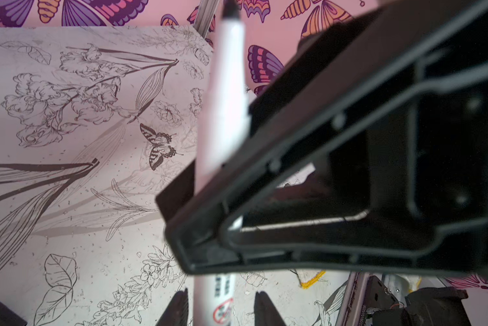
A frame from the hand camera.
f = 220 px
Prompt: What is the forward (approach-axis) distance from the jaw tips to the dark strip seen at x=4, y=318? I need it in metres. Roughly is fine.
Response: 0.06 metres

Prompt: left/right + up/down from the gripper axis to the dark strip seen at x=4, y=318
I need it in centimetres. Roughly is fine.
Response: 20 centimetres to the left; 11 centimetres down

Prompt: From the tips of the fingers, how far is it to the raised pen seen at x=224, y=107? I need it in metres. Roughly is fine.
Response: 0.08 metres

